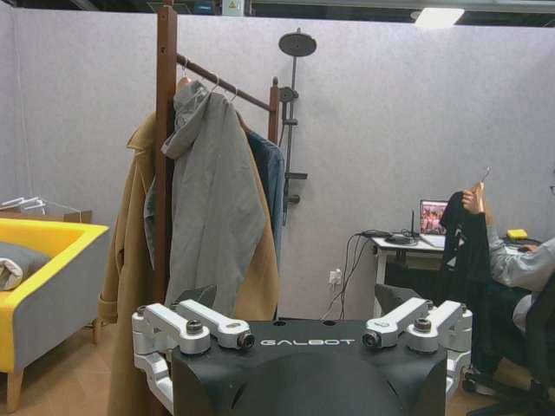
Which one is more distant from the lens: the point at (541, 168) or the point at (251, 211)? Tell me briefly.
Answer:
The point at (541, 168).
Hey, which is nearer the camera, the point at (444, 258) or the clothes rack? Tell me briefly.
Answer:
The clothes rack, it seems.
